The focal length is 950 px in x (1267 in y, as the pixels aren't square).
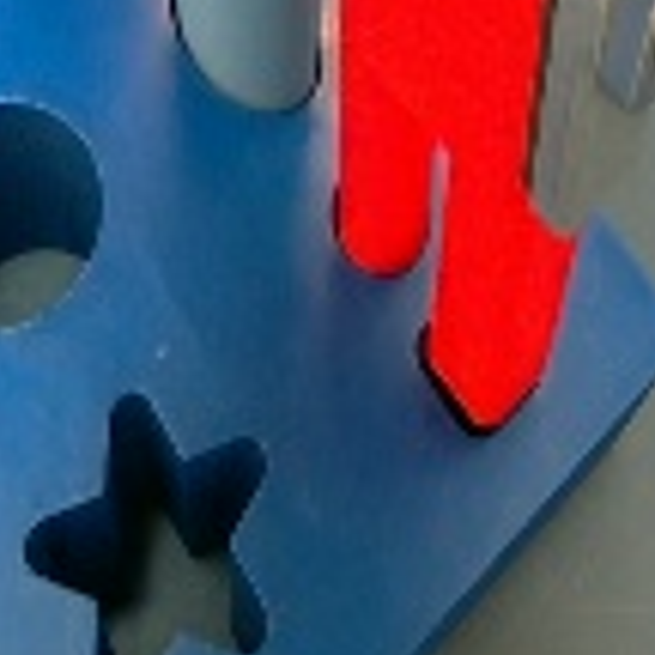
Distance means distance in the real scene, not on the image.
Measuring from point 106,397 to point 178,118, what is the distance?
0.175 ft

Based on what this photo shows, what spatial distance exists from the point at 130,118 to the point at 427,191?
0.231 feet

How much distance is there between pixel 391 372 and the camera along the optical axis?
201mm

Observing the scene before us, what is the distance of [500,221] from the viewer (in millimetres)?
153

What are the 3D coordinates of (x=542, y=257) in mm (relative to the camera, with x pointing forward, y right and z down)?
(155, 36, -9)

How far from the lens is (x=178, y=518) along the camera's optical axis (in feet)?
0.714

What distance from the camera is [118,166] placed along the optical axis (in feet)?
0.697

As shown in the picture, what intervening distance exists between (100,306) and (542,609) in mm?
121

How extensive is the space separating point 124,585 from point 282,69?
0.322 feet

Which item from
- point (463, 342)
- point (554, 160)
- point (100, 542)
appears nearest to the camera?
point (554, 160)

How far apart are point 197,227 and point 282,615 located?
6.6 cm

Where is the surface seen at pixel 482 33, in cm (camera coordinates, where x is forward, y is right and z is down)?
(13.2, 2.2, -3.2)

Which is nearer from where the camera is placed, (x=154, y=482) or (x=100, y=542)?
(x=100, y=542)

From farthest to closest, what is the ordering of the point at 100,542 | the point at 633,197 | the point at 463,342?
the point at 633,197 > the point at 100,542 > the point at 463,342

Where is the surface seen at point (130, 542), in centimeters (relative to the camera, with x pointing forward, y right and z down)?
(23.3, -4.6, 3.8)

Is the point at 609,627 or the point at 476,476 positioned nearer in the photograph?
the point at 476,476

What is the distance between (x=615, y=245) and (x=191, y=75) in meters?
0.104

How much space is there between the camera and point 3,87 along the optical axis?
217mm

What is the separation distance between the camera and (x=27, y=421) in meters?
0.191

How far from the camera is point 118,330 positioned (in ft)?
0.653

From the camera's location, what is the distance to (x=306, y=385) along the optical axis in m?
0.198

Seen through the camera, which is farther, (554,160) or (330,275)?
(330,275)

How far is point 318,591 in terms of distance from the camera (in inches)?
7.27
